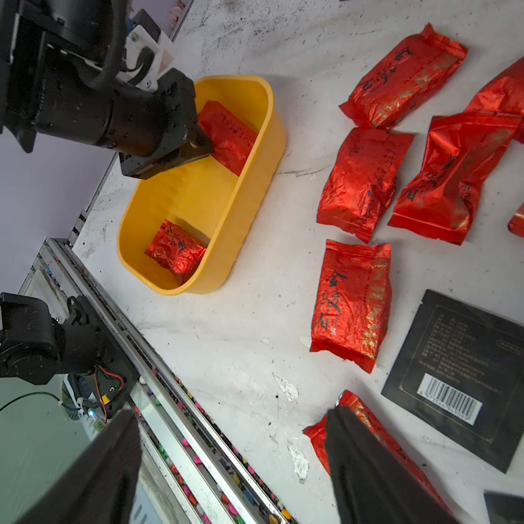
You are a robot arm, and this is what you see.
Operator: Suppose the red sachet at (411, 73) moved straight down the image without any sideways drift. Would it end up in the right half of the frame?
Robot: yes
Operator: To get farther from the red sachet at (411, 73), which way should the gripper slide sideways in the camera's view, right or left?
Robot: left
